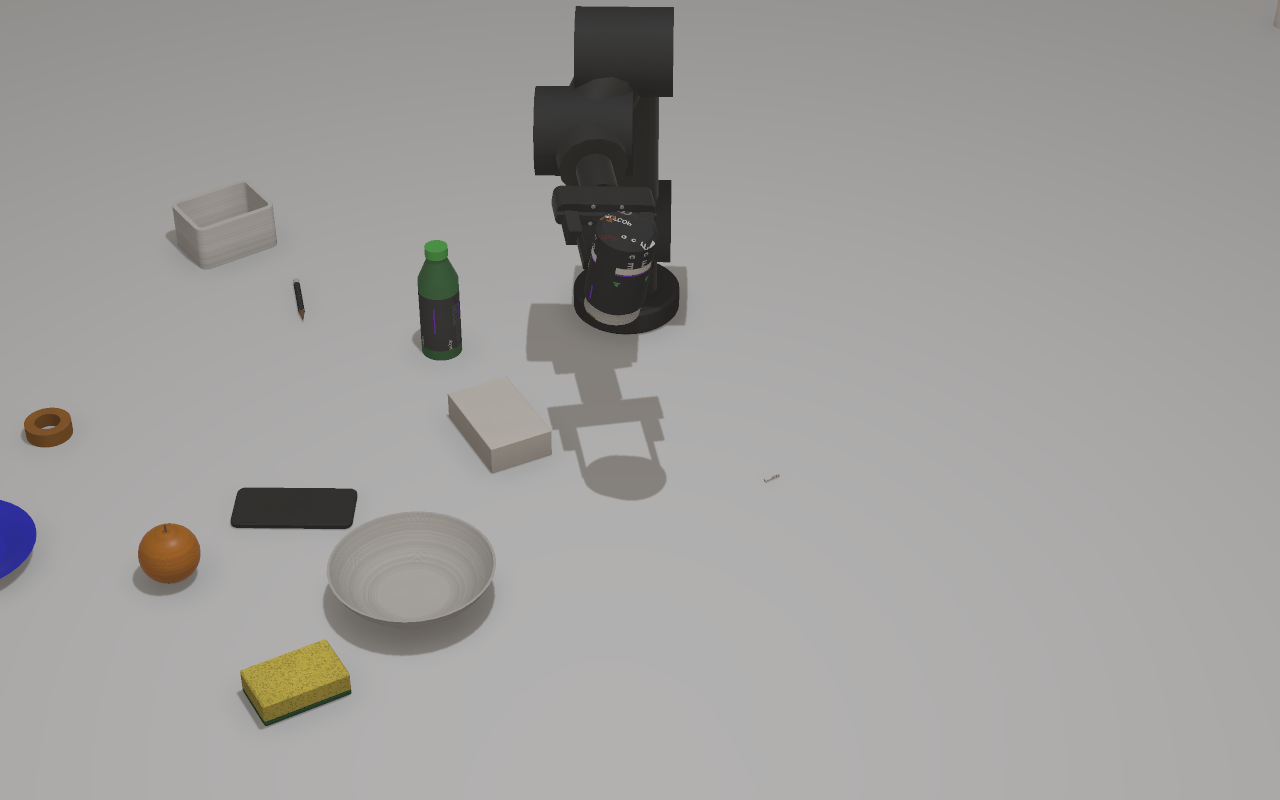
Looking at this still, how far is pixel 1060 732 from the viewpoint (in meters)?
2.387

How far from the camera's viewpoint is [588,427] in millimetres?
2817

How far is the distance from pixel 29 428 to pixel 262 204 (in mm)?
530

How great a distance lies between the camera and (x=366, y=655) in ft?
8.135

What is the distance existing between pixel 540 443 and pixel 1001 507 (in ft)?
1.864

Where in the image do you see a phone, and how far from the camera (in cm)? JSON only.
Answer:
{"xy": [294, 508], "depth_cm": 267.3}

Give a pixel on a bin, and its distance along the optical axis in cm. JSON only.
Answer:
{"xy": [224, 224], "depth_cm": 308.2}

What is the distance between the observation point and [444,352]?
9.595ft

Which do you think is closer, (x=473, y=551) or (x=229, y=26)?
(x=473, y=551)

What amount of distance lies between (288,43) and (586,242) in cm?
96.9

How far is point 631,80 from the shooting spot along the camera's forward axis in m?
2.662

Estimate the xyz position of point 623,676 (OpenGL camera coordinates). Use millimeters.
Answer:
(-18, -305, -2454)

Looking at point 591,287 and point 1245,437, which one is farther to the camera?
point 1245,437

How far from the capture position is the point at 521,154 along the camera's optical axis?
11.027 feet

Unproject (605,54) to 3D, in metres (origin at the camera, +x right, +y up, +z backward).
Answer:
(-0.041, 0.410, -2.645)

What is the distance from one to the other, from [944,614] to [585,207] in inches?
24.54

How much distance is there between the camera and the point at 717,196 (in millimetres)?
3266

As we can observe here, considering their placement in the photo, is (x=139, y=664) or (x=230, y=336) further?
(x=230, y=336)

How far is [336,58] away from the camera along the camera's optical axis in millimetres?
3605
